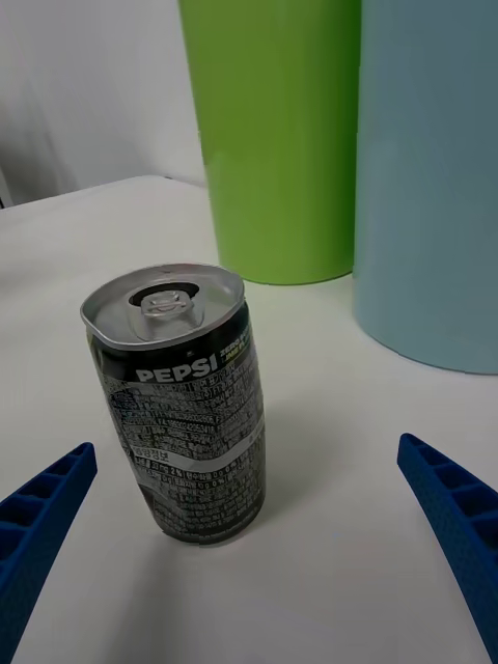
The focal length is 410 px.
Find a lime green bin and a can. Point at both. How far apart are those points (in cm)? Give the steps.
Lime green bin: pixel (277, 107), depth ≈ 27.4 cm
Can: pixel (178, 375), depth ≈ 11.8 cm
Gap in the image plane ≈ 17.1 cm
Depth gap = 27.4 - 11.8 = 15.6 cm
Straight-line distance = √(gap in the image plane² + depth gap²) = √(17.1² + 15.6²) = 23.1 cm
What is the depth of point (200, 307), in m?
0.127
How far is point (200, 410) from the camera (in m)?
0.127
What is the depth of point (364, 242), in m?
0.257
